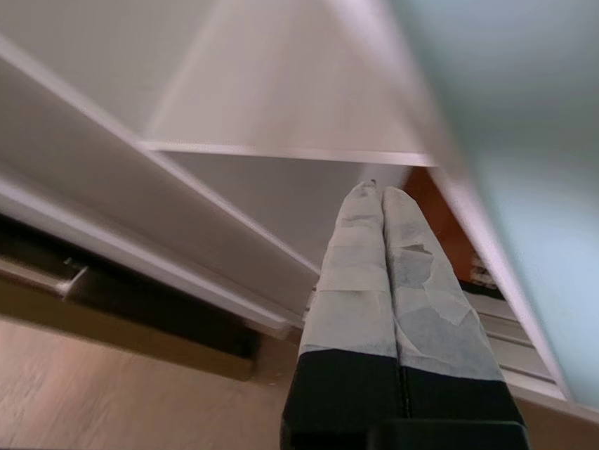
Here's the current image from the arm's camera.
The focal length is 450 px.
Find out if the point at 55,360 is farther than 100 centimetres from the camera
yes
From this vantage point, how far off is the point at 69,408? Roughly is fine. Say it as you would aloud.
one hundred twenty-four centimetres
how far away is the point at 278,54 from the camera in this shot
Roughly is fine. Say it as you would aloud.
forty-nine centimetres
